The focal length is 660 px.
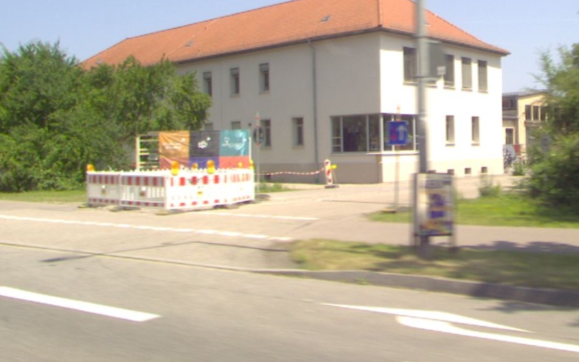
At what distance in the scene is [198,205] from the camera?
21355 mm

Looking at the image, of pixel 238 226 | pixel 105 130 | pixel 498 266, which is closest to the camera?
pixel 498 266

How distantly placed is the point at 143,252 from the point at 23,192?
64.4 ft

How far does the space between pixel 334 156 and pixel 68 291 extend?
102 feet

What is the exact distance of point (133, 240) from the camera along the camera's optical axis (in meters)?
13.4

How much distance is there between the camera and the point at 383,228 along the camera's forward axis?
45.8ft

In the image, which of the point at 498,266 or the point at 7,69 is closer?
the point at 498,266

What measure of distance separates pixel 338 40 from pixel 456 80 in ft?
27.7

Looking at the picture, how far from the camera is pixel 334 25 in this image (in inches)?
1602

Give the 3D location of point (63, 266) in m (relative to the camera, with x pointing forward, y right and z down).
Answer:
(10.39, -3.22, 1.20)

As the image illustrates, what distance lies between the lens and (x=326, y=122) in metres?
39.4

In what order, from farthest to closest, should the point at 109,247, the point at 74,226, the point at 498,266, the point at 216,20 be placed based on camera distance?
the point at 216,20
the point at 74,226
the point at 109,247
the point at 498,266

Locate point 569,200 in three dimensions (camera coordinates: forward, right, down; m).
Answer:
(17.89, 8.00, 0.55)

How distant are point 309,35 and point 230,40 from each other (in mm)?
10495

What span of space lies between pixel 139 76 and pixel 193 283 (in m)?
27.3

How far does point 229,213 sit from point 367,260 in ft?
32.2

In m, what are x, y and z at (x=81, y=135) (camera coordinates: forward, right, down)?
(33.81, -9.76, -2.16)

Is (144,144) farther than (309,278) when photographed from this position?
Yes

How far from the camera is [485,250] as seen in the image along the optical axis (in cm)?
1018

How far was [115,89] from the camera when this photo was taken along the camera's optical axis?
35.7 m

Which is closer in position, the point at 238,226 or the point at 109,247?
the point at 109,247

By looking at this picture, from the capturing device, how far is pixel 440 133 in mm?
39992

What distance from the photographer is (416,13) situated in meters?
9.22
